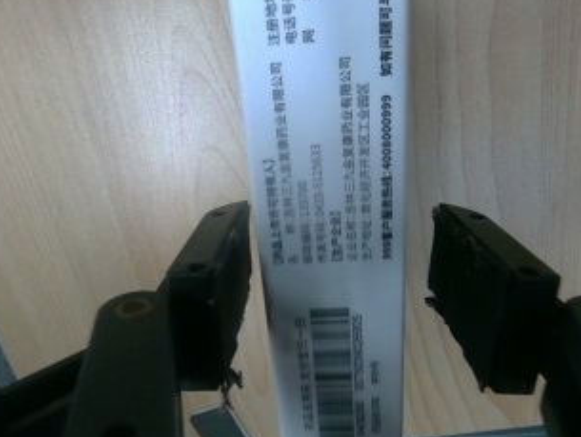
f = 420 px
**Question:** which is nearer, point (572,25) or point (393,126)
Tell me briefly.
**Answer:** It looks like point (393,126) is nearer.

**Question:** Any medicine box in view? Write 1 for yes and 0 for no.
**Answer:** 1

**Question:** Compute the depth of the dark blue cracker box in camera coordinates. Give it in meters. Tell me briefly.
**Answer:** There isn't a dark blue cracker box in this view.

